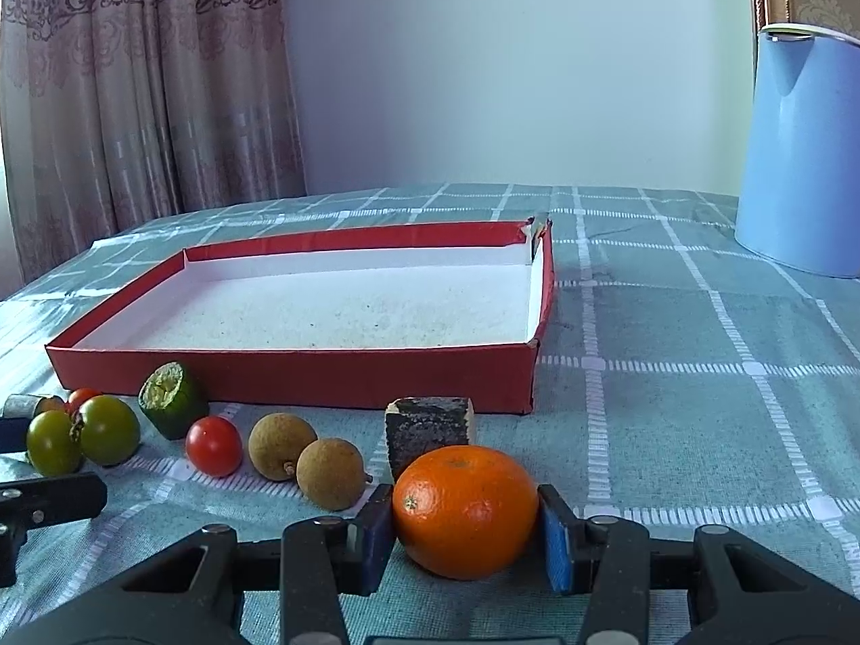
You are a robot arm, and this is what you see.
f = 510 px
Operator: Can you tell whether the orange is broader than 2 centimeters? Yes or no?
Robot: yes
